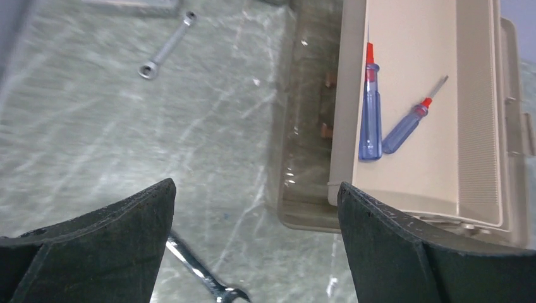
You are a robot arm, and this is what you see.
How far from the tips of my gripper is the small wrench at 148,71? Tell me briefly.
The gap between the jaw tips and the small wrench at 148,71 is about 343 mm.
